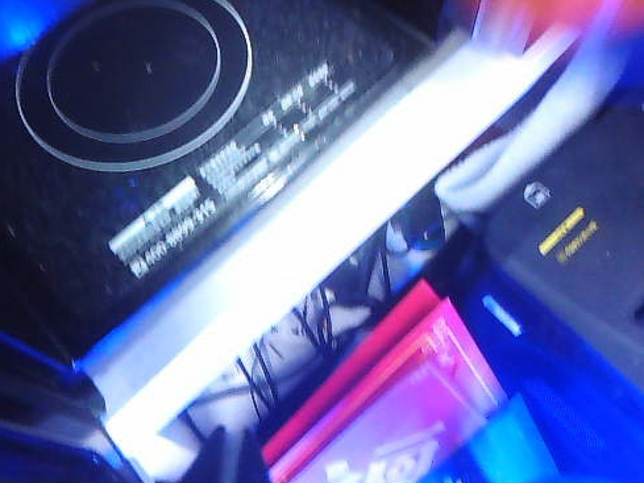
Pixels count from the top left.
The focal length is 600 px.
Tell me if the black induction cooktop is further right than the fingers. Yes or no? No.
Please estimate how far the black induction cooktop lies ahead of the gripper tips along its pointing axis. 27.2 cm.
